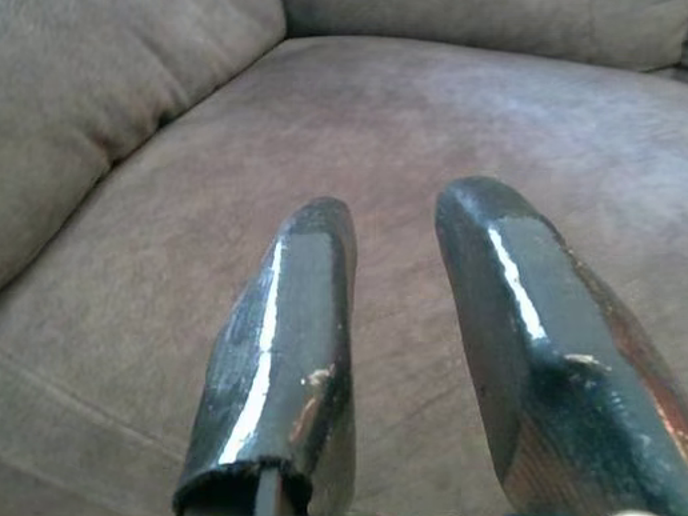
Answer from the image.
How far is point x=168, y=286 from me, looking through this camera? Report lengths in inches. Tell me briefly.
=> Looks like 9.9 inches.
distance camera point x=275, y=152
Report lengths in inches. Answer in a sentence.
=> It's roughly 12.4 inches from the lens.
Relative to the camera, is point x=550, y=167 farther off than point x=99, y=451?
=> Yes.
I wonder if point x=330, y=114 is further away from the camera than point x=398, y=211.
=> Yes.
the depth at point x=450, y=468? Report lengths in inches. Answer in a sentence.
=> It's about 8.8 inches away.
